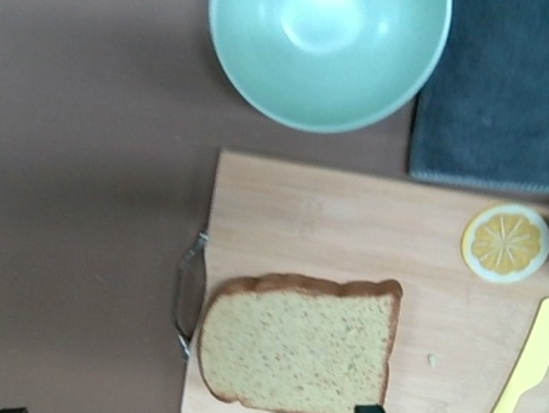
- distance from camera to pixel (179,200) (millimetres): 417
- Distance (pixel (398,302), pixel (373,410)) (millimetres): 270
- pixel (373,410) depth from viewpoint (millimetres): 145
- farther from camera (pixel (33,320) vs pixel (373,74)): pixel (33,320)
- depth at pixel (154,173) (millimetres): 411
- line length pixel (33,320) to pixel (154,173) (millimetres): 167
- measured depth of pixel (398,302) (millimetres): 408
